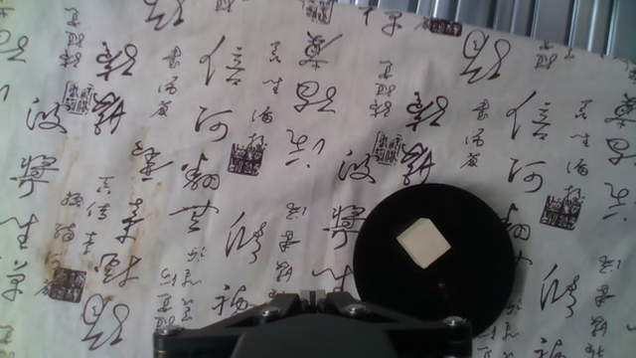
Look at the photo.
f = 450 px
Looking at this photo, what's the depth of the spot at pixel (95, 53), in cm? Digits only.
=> 44.1
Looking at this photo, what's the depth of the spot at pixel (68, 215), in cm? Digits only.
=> 43.0
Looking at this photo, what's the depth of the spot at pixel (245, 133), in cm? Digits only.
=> 43.6
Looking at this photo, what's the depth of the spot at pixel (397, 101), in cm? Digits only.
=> 42.8
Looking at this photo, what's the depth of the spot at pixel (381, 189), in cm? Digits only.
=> 43.7
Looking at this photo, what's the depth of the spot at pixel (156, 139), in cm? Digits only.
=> 43.6
